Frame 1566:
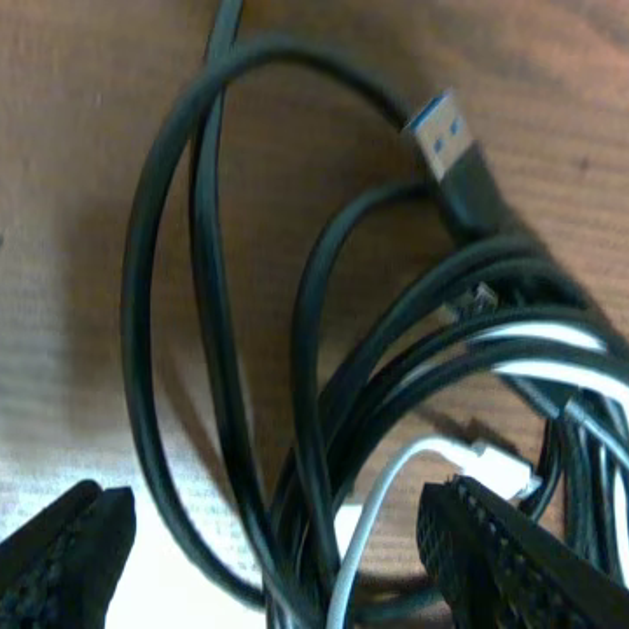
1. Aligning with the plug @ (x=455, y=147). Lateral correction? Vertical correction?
right: 4.1 centimeters, up: 5.0 centimeters
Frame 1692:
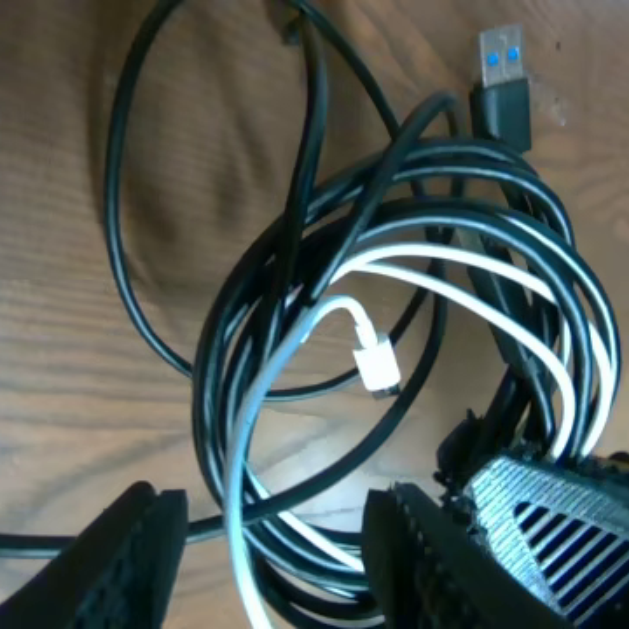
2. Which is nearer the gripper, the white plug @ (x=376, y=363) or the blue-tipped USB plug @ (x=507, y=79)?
the white plug
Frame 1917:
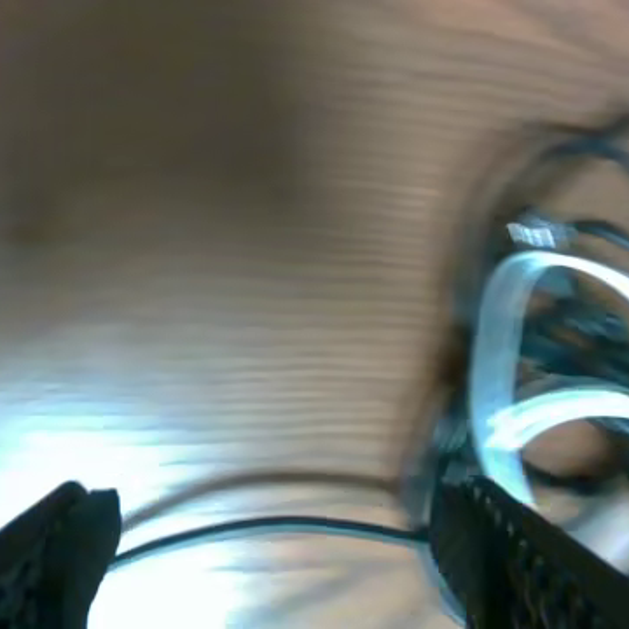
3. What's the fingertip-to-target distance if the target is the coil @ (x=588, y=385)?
about 16.3 centimeters
